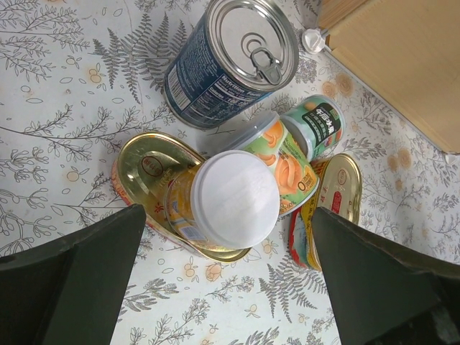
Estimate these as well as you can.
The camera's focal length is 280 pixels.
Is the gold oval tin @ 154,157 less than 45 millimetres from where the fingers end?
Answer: nope
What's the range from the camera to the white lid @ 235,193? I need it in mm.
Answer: 182 millimetres
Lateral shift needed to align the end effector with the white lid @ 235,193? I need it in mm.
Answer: 6 millimetres to the right
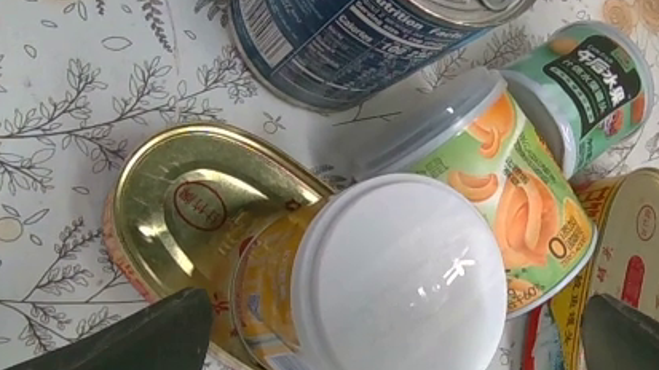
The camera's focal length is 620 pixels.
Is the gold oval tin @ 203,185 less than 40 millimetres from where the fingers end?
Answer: nope
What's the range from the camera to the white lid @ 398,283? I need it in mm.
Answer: 165 millimetres
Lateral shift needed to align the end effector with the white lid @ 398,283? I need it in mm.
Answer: 2 millimetres to the right
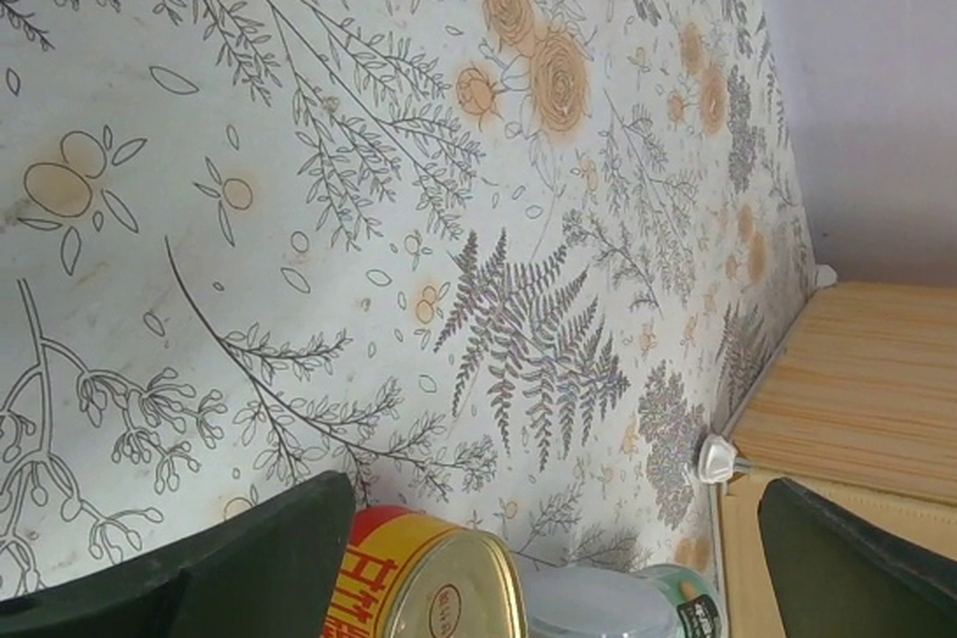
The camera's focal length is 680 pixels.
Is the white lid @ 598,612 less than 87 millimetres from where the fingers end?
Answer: nope
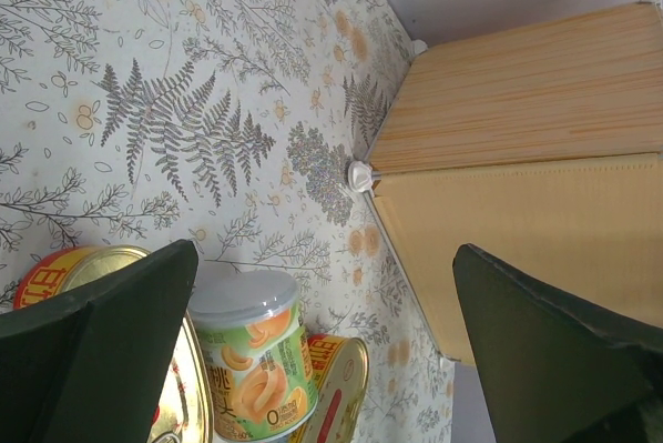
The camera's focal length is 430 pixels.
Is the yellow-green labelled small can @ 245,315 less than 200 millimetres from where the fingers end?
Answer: yep
